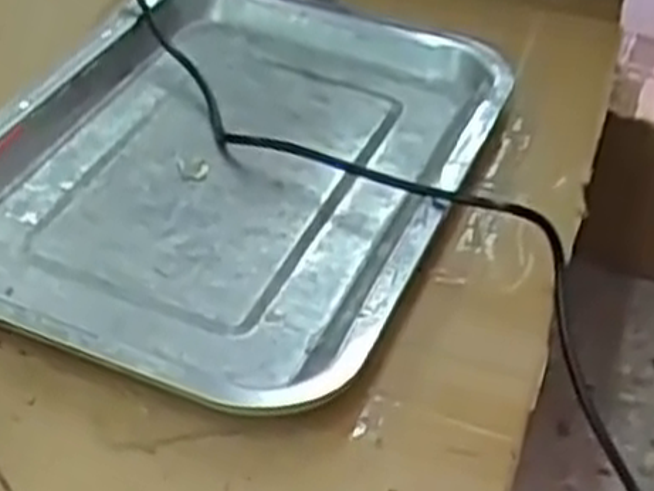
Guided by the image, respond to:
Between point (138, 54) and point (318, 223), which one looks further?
point (138, 54)

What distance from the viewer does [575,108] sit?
0.731 m

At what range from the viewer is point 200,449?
1.252 ft

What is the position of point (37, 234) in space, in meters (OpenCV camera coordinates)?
(-0.127, -0.005, 0.460)

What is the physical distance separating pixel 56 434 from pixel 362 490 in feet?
0.368

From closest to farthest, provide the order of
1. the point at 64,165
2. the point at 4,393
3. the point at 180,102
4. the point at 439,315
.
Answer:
the point at 4,393
the point at 439,315
the point at 64,165
the point at 180,102

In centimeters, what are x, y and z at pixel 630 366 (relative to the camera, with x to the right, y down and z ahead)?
(46.6, 19.0, 171.5)

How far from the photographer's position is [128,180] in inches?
19.64

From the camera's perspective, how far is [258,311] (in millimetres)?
442

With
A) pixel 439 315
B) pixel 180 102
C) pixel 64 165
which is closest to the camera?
pixel 439 315

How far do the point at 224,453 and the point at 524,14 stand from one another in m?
0.441

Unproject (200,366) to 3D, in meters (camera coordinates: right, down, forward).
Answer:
(-0.049, 0.047, 0.410)

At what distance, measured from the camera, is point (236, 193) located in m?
0.503

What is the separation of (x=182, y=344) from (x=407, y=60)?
0.858 ft

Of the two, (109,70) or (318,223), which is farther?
(109,70)

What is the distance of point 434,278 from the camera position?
47.6 centimetres

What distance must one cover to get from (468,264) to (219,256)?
0.114 m

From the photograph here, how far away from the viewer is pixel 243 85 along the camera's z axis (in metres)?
0.580

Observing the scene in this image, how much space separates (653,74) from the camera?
1.878 meters

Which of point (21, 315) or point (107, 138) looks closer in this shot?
point (21, 315)

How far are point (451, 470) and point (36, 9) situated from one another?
44.8 cm

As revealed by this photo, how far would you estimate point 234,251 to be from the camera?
466 millimetres

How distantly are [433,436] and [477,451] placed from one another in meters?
0.017
